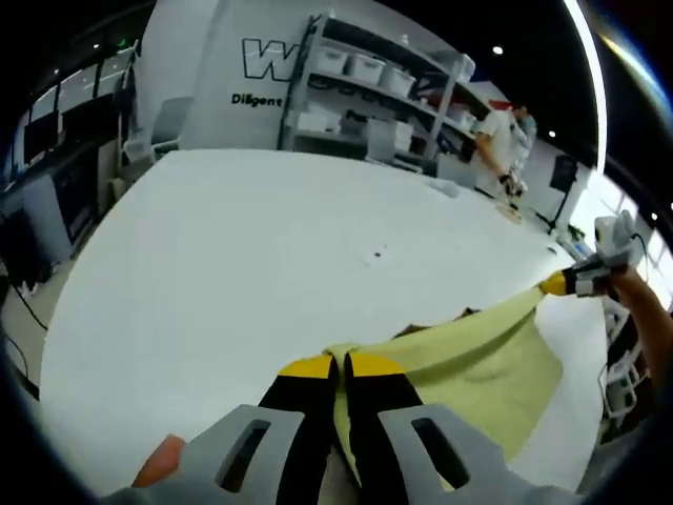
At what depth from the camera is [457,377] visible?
6.64 inches

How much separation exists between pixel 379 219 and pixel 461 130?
2.561m

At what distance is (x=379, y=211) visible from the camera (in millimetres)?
480

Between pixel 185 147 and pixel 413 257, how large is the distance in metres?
2.446

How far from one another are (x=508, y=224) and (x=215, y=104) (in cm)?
255.8

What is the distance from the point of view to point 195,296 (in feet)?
0.643

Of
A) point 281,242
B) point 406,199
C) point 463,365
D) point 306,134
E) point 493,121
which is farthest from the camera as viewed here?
point 306,134

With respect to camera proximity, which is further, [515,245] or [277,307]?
[515,245]

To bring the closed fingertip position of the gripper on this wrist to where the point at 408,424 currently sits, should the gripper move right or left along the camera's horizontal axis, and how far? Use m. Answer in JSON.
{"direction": "right", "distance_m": 0.023}

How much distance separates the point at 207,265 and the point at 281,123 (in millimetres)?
2312

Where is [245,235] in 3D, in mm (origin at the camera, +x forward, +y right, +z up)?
(299, -137, 24)

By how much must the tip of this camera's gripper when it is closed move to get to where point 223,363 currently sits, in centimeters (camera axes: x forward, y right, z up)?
(2.9, -9.7, -4.4)

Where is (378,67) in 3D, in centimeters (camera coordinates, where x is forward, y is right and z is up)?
(143.0, 31.9, 158.9)

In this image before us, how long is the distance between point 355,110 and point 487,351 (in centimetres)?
269.5

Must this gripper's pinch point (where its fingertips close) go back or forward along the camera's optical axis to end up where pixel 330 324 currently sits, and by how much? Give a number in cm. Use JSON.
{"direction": "forward", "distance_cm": 9.5}

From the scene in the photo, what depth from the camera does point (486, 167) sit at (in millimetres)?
1223

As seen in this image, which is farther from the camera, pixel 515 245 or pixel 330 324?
pixel 515 245

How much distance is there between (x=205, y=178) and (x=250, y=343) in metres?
0.419

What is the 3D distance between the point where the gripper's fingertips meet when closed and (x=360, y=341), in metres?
0.097

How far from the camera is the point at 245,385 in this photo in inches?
5.70

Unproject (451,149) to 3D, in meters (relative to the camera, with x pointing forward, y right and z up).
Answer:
(2.914, 1.717, 1.582)

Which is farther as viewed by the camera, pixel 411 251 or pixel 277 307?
pixel 411 251

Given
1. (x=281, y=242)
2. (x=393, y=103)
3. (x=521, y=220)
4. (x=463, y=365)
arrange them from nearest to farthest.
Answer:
(x=463, y=365) < (x=281, y=242) < (x=521, y=220) < (x=393, y=103)

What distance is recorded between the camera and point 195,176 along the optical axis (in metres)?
0.420

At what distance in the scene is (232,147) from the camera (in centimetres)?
196.9

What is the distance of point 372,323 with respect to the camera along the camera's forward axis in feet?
0.765

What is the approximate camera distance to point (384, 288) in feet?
0.932
